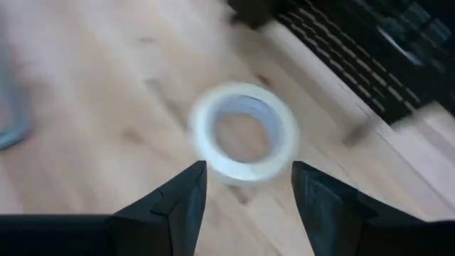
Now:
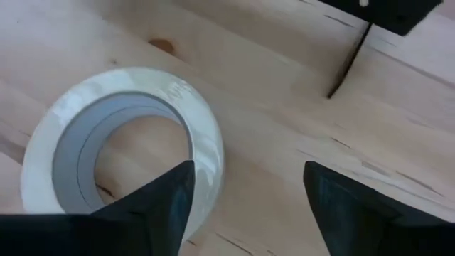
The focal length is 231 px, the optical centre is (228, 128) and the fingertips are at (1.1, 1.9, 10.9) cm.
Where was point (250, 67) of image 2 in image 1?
[308, 112]
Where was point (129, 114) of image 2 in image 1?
[242, 109]
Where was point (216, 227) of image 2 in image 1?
[270, 188]
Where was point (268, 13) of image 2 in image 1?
[326, 88]
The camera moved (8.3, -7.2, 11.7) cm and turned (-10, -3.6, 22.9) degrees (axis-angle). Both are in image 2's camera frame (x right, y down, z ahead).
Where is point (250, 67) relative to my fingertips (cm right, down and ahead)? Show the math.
Same point in image 1: (308, 112)
Lens distortion: small
Corrected for the turn = (308, 112) rotated by (10, 3.6, -22.9) degrees = (306, 35)
Disparity in x = 306 - 250 = 56 px
Pixels from centre = 306 - 228 = 78 px
Depth = (focal length * move right - pixels from centre * move ahead) / disparity = (231 * 8.3 - 78 * 11.7) / 56 = (1917.3 - 912.6) / 56 = 1004.7 / 56 = 17.9 cm
Right of the camera = (x - centre x) * depth / focal length = (250 - 228) * 17.9 / 231 = 1.7 cm
Down from the camera = (y - centre y) * depth / focal length = (67 - 128) * 17.9 / 231 = -4.7 cm
From the fingertips = (right, down, depth) - fingertips = (1.7, -4.7, 17.9) - (1.1, 1.9, 10.9) = (0.6, -6.6, 7.0) cm
Between the fingers? no
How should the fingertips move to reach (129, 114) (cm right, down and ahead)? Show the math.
Same point in image 1: (242, 109)
Lens distortion: small
Corrected for the turn = (242, 109) rotated by (10, 3.6, -22.9) degrees = (240, 61)
Disparity in x = 240 - 129 = 111 px
Pixels from centre = 240 - 228 = 12 px
Depth = (focal length * move right - pixels from centre * move ahead) / disparity = (231 * 8.3 - 12 * 11.7) / 111 = (1917.3 - 140.4) / 111 = 1776.9 / 111 = 16.0 cm
Right of the camera = (x - centre x) * depth / focal length = (129 - 228) * 16.0 / 231 = -6.9 cm
Down from the camera = (y - centre y) * depth / focal length = (114 - 128) * 16.0 / 231 = -1.0 cm
From the fingertips = (right, down, depth) - fingertips = (-6.9, -1.0, 16.0) - (1.1, 1.9, 10.9) = (-8.0, -2.9, 5.1) cm
Between the fingers? no
